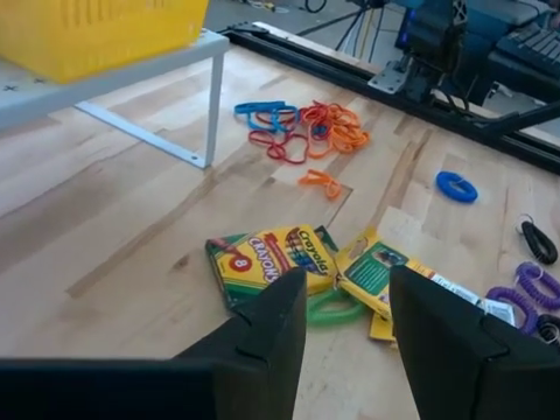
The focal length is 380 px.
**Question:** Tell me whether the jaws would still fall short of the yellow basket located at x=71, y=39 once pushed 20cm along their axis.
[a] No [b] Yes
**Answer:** a

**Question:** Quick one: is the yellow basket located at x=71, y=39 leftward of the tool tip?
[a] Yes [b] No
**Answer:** a

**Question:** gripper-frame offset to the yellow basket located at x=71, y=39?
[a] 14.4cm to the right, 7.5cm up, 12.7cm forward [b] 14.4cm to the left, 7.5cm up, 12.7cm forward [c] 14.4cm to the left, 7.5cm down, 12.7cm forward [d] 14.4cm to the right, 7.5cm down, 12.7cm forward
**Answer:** b

